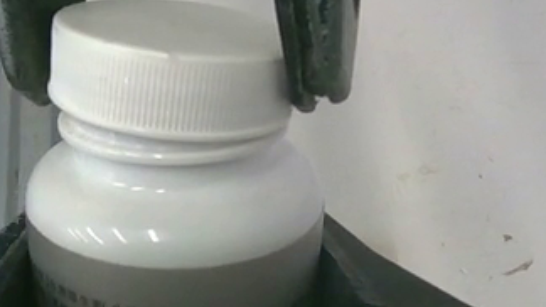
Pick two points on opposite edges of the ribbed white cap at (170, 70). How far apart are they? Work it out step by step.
Actual size ~ 3.5 cm
Opposite edges: (51, 60), (284, 80)
Apparent size = sqrt((284 - 51)**2 + (80 - 60)**2) = 234 px
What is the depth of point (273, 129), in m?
0.097
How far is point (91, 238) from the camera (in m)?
0.094
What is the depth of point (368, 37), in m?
0.406
